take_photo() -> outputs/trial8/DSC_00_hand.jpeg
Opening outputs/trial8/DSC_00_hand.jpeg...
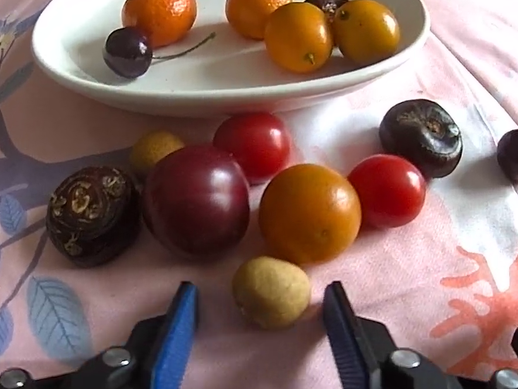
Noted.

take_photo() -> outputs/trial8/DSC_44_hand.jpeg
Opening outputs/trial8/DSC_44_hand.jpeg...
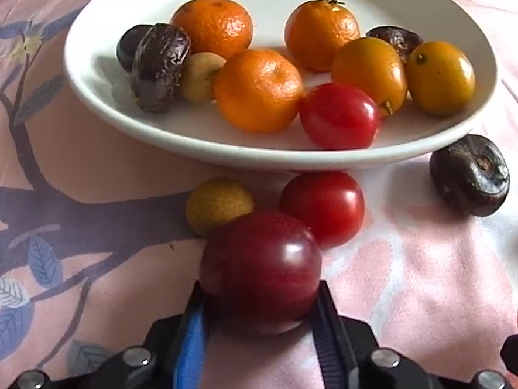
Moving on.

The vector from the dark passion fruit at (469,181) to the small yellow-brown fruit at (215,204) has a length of 105 mm.
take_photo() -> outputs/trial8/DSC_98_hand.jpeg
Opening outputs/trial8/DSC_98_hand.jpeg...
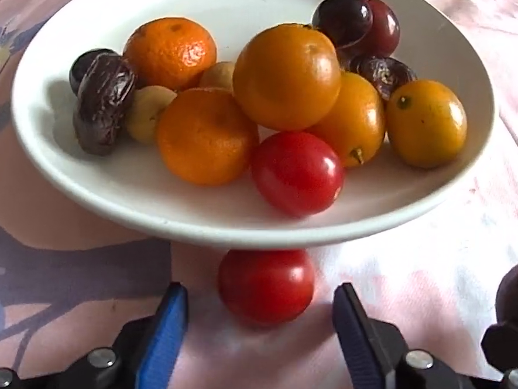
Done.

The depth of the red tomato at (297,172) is 117 mm.
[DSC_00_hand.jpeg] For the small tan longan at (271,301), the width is 26 mm.
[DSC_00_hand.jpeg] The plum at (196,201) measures 37 mm across.
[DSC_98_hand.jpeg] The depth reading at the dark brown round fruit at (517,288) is 91 mm.
